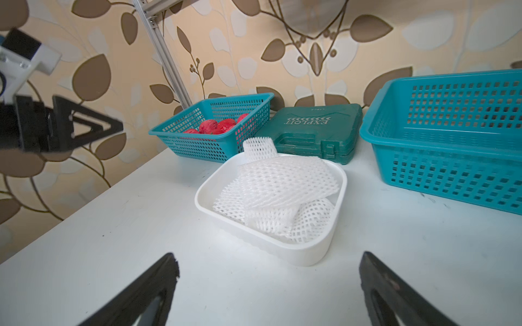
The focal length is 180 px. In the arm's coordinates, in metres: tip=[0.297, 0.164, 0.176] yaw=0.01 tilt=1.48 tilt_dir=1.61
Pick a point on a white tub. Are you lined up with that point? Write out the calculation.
White tub: at (304, 253)
Going straight down, the gripper lands: below the image
Offset right in the image ~ 0.016 m
Offset up in the image ~ 0.080 m
Image right, in the arm's axes = (cos(yaw), sin(yaw)) = (cos(0.01), sin(0.01)) = (1.000, 0.010)
Image up, in the arm's axes = (-sin(yaw), cos(yaw)) = (-0.010, 1.000)
Move = offset right * image right + offset up * image up = 0.016 * (1.000, 0.010) + 0.080 * (-0.010, 1.000) = (0.015, 0.080) m
New position = tip + move = (0.297, 0.164) + (0.015, 0.080) = (0.312, 0.244) m
Distance to move = sqrt(0.015**2 + 0.080**2) = 0.081 m
Lined up (within 0.02 m)? 0.081 >= 0.02, so no
